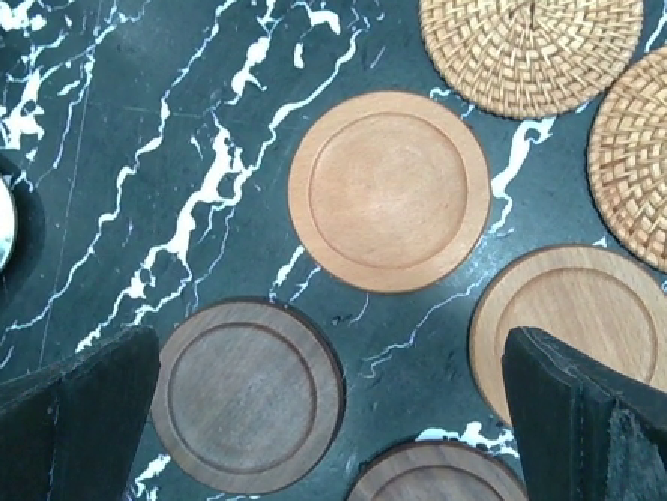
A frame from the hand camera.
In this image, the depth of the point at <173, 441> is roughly 10.7 inches.
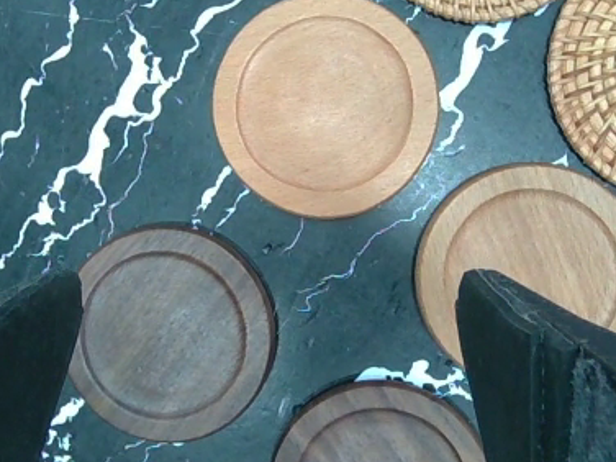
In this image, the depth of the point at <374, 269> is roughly 10.4 inches.
